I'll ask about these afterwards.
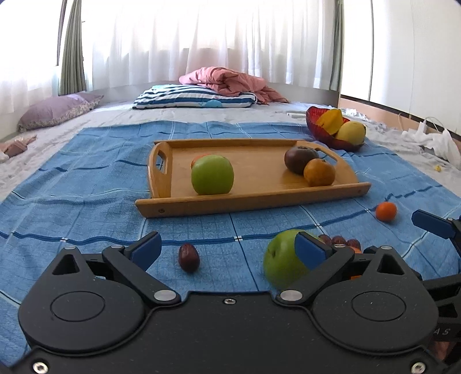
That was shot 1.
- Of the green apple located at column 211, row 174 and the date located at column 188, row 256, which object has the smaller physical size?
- the date
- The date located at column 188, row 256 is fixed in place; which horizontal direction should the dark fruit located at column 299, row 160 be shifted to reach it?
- left
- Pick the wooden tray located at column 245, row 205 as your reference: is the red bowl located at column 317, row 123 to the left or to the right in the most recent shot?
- right
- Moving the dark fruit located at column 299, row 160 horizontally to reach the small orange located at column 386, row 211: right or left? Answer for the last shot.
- right
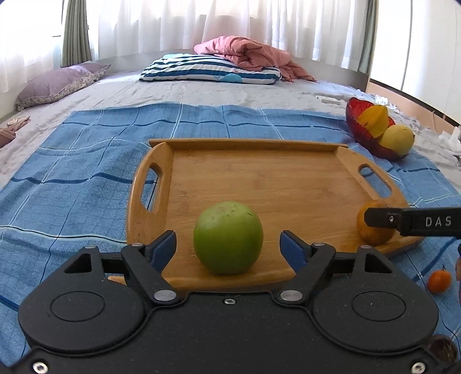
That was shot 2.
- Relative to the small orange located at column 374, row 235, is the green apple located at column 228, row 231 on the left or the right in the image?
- left
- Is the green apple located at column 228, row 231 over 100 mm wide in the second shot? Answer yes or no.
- no
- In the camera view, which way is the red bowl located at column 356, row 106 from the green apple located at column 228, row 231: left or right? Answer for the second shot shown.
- right
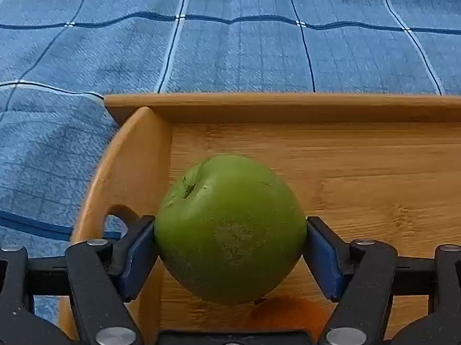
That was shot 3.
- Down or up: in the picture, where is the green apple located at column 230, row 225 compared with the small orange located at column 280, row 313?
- up
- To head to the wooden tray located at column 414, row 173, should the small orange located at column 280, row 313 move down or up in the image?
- up
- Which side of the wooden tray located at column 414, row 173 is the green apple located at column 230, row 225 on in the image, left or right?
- left
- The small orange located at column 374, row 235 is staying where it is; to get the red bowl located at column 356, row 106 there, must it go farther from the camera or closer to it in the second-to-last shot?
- closer
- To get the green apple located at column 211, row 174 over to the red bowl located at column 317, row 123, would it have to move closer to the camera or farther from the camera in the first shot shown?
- farther
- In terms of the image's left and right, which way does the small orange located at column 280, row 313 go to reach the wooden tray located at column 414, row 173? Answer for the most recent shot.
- right
